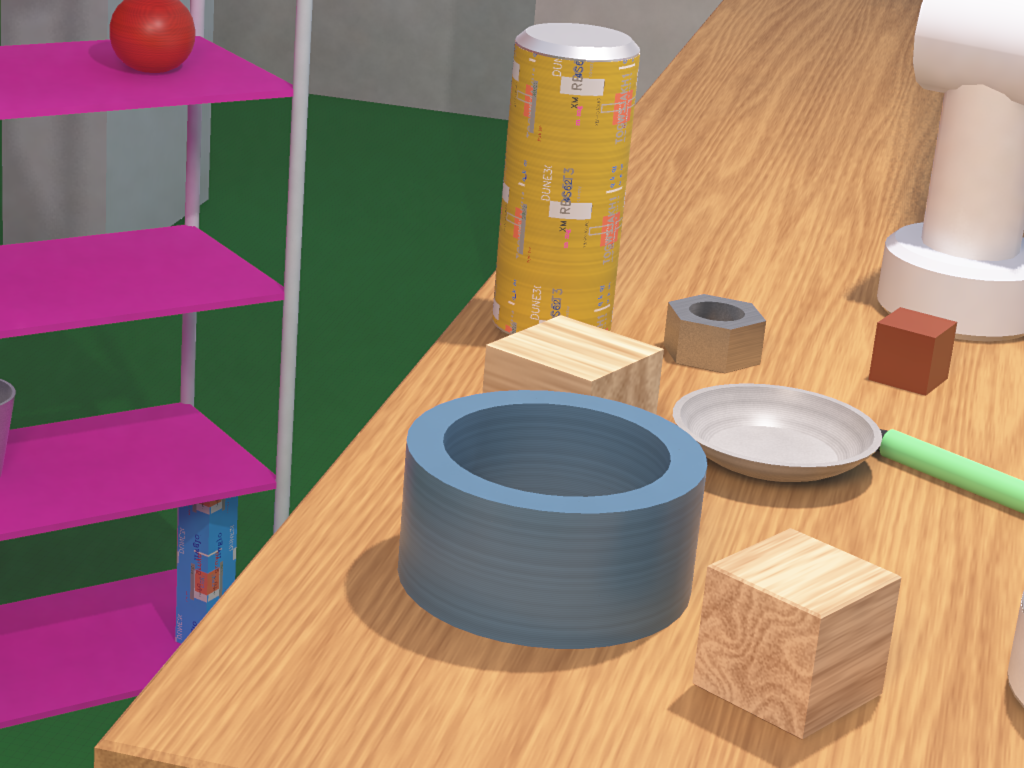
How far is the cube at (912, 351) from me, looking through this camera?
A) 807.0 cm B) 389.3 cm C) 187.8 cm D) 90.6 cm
D
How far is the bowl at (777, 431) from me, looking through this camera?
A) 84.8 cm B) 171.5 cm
A
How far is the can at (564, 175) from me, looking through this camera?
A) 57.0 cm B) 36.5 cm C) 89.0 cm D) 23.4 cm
C
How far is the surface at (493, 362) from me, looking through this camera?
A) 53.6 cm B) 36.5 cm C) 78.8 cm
C
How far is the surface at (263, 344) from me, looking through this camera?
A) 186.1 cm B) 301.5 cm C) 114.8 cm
B
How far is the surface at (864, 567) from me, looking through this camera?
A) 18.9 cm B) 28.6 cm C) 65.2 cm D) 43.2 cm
C
